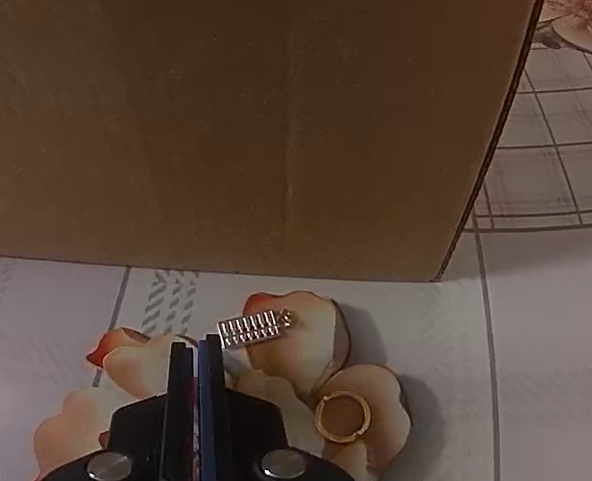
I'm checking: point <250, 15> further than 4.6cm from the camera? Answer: Yes
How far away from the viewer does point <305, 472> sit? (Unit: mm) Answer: 80
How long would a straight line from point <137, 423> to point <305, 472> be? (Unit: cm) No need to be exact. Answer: 3
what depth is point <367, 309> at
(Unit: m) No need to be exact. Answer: 0.14
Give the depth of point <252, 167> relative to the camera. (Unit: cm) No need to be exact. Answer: 11
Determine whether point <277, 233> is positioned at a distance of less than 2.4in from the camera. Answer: No
